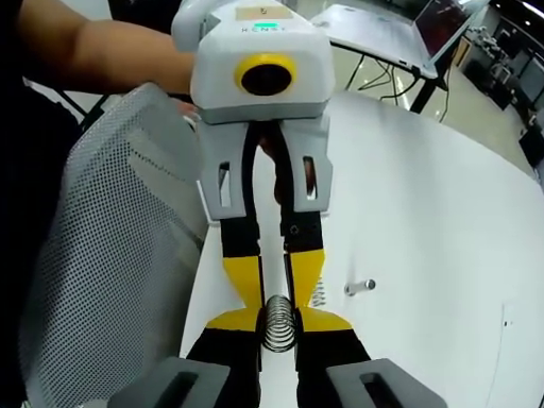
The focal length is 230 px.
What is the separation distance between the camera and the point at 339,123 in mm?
393

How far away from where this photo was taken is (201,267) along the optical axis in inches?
10.30

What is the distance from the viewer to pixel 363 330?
9.07 inches

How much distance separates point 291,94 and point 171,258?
249 mm

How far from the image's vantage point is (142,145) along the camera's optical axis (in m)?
0.203

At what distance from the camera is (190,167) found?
0.909ft

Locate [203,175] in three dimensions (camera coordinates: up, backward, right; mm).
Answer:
(17, -126, -40)

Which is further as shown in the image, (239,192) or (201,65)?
(239,192)

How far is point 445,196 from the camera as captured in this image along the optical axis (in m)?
0.334

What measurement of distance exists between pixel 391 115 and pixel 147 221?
1.651 ft

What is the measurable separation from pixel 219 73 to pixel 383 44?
0.386 meters

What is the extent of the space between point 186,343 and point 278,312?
183mm

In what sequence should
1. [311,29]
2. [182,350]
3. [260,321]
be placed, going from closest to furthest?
1. [311,29]
2. [260,321]
3. [182,350]

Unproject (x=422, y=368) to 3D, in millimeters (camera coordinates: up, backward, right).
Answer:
(-228, -198, 213)

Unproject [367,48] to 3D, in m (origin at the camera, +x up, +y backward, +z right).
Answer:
(0.265, -0.289, 0.160)

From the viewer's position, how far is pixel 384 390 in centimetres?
4.0

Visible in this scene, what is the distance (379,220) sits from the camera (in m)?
0.303

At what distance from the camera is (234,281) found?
4.99 inches

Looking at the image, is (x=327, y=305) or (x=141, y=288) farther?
(x=327, y=305)

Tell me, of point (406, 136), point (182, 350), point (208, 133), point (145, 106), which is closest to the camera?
point (208, 133)

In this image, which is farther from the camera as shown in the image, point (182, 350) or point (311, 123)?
point (182, 350)

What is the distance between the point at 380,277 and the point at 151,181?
30.9 centimetres

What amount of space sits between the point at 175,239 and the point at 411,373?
0.374 metres
